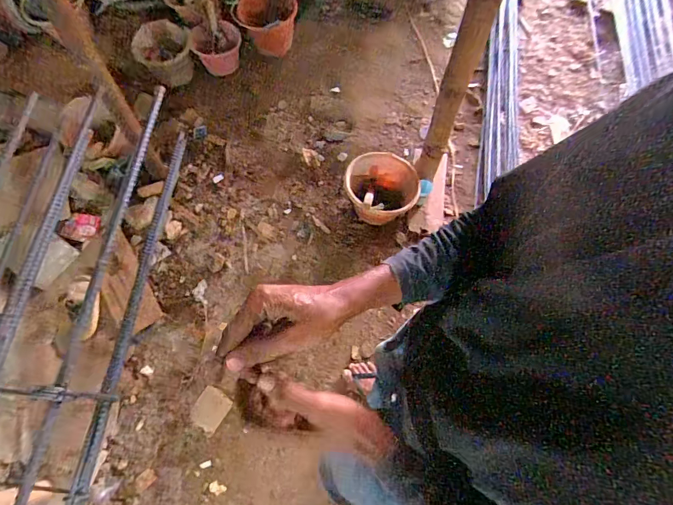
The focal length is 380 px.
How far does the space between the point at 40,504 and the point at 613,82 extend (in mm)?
2815

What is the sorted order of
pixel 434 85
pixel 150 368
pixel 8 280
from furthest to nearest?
pixel 434 85
pixel 8 280
pixel 150 368

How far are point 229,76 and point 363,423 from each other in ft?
5.895

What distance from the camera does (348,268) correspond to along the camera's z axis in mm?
1519

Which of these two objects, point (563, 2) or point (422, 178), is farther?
point (563, 2)

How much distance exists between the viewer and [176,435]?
130.0cm

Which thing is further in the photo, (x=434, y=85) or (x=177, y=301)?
(x=434, y=85)

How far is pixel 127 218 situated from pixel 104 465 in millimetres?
902

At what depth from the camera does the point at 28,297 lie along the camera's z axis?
1.496 m

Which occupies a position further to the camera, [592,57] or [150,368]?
[592,57]

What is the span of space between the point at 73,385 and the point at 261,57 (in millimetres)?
1515

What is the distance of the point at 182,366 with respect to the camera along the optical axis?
1375mm

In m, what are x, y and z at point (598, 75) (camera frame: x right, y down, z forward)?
(1.231, -0.830, 1.806)

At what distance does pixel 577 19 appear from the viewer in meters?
1.869

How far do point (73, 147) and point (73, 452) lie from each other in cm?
120.6

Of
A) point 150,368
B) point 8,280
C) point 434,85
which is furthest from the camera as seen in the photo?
point 434,85

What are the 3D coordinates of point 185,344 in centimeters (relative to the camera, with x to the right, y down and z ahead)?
(-55.0, 33.5, 140.3)

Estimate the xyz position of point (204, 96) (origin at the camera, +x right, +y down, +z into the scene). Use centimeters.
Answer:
(-62.0, -73.4, 180.5)

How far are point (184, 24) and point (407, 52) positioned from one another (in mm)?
994

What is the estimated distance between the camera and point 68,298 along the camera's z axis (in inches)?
56.40

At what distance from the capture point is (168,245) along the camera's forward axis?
1.555 m

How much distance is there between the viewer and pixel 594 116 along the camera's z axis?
1746mm

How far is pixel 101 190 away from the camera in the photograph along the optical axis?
67.43 inches
